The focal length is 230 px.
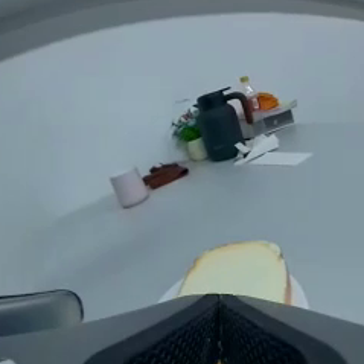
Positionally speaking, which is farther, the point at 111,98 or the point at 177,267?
the point at 111,98

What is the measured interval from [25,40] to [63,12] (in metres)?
0.158

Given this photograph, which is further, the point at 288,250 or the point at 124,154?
the point at 124,154

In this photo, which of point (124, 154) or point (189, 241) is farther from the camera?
point (124, 154)

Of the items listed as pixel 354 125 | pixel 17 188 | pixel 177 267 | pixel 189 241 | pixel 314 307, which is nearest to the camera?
pixel 314 307

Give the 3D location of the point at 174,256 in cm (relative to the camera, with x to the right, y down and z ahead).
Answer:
(-1.3, 11.3, 34.4)

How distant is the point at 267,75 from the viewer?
990mm

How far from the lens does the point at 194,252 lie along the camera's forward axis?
335mm

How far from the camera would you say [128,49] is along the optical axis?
30.21 inches

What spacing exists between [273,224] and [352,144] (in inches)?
14.42

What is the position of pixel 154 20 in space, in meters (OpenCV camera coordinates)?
(-0.123, -0.610, 0.776)

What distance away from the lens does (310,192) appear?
0.358 meters

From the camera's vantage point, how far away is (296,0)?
990 mm

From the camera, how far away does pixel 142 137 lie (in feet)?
2.763

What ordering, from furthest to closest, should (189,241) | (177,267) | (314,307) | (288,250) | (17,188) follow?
(17,188) → (189,241) → (177,267) → (288,250) → (314,307)

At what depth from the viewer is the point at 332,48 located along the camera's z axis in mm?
1135

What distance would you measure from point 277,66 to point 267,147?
0.651m

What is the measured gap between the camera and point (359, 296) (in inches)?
6.23

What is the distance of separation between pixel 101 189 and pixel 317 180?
69.6 cm

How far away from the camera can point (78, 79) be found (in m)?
0.731

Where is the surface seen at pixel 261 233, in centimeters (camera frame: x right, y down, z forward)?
(11.2, 7.5, 31.2)

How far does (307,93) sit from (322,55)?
309 mm

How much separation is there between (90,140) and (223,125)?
453mm
